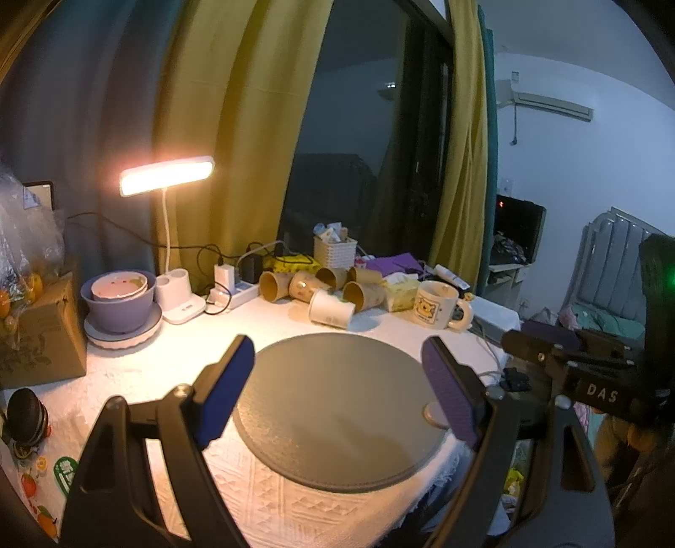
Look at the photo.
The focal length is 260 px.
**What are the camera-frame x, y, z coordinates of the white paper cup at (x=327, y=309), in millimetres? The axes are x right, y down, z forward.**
(-17, 71, 502)

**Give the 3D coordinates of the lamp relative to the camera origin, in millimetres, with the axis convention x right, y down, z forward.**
(-259, -131, 271)

